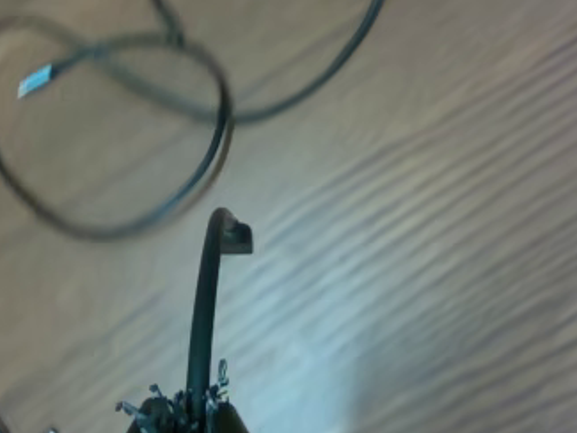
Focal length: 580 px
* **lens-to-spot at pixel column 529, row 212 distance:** 334 mm
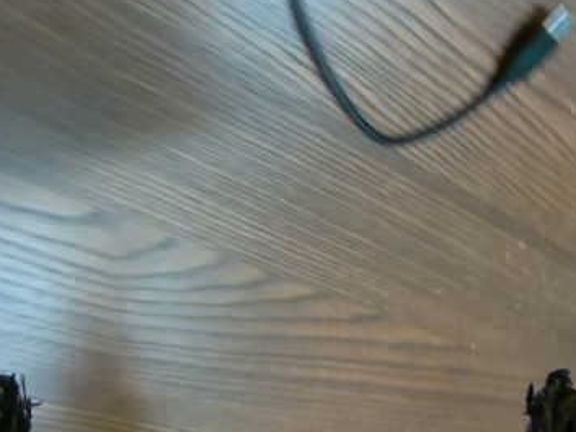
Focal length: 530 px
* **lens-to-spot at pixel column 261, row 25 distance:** 234 mm
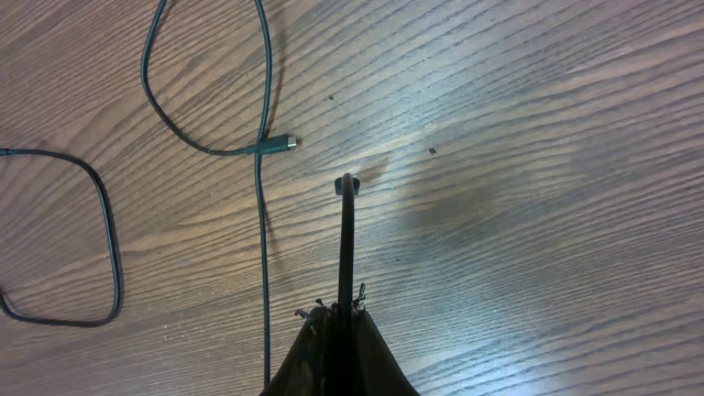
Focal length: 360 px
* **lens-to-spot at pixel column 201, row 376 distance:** 326 mm
